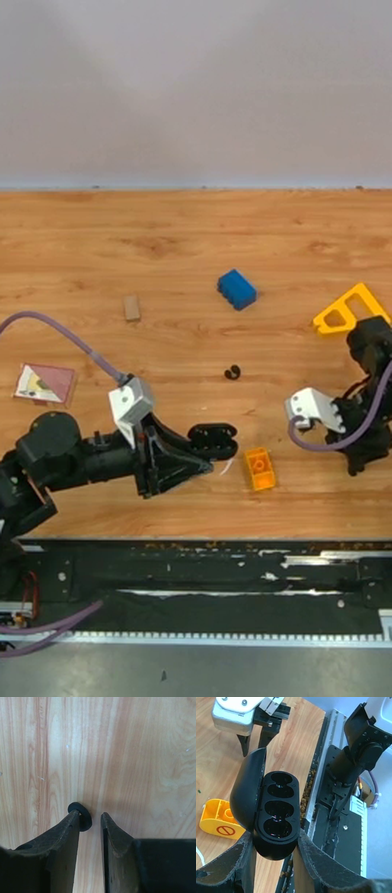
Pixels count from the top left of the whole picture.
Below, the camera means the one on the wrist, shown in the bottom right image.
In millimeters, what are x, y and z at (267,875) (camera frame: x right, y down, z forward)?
(-36, 107, 289)

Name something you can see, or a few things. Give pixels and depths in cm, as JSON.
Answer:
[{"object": "black charging case", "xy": [277, 815], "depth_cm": 12.3}]

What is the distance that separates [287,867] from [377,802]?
297 millimetres

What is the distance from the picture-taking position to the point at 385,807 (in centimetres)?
51.8

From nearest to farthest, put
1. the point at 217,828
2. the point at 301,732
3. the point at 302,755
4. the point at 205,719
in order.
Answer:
1. the point at 217,828
2. the point at 205,719
3. the point at 302,755
4. the point at 301,732

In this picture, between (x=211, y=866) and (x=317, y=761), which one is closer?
(x=211, y=866)

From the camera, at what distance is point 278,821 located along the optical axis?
112mm

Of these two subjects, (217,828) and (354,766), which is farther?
(354,766)

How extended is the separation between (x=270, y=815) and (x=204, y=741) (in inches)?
12.43

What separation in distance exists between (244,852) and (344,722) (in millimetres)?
670

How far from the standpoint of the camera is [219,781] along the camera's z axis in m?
0.340

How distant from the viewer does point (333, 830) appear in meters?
0.393

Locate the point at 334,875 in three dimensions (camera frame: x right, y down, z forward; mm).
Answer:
(14, 27, 75)

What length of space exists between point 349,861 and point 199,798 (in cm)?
25.8

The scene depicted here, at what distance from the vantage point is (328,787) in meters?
0.450

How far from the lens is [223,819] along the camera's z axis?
0.266 metres

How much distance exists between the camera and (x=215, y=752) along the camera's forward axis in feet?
1.218

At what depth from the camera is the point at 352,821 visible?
1.407ft
